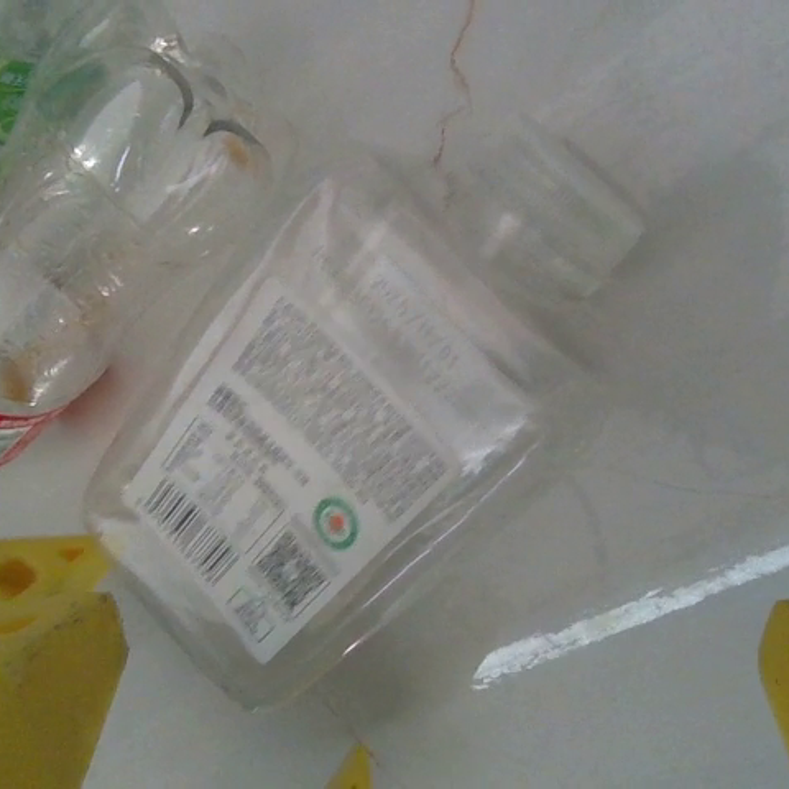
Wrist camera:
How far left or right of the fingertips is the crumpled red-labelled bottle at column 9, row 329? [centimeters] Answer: left by 12.1 cm
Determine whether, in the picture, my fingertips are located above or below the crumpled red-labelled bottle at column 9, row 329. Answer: below
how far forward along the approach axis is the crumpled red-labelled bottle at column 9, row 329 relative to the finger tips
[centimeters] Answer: about 9.9 cm
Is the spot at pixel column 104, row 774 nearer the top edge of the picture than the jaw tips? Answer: no
